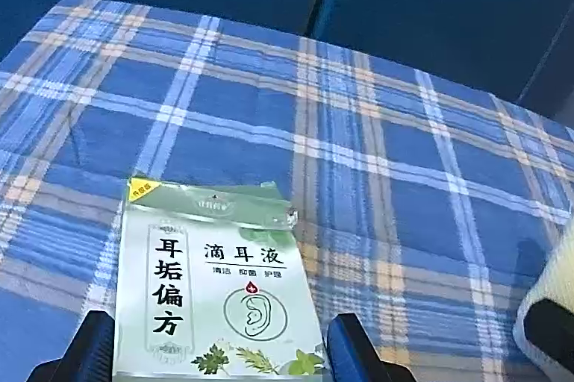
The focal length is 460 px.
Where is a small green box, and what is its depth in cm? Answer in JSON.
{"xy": [222, 380], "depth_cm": 10.4}
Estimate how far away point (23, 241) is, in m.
0.16
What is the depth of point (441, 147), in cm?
24.3
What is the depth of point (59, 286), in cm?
15.0
